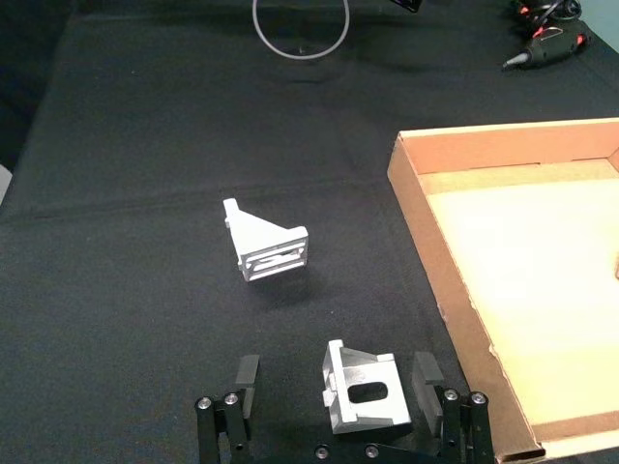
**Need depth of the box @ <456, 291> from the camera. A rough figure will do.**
About 21 centimetres.

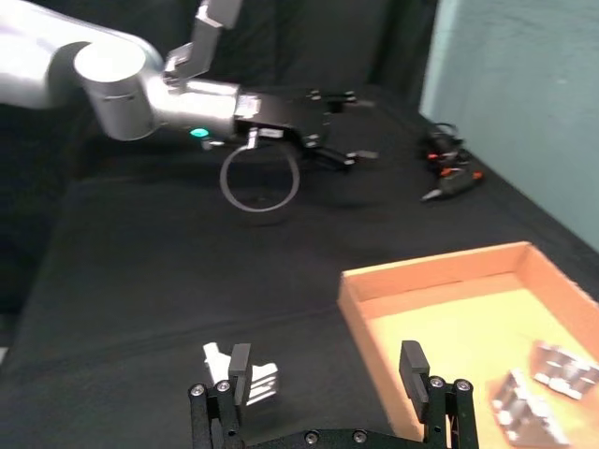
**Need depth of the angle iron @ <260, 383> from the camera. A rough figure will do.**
About 25 centimetres.

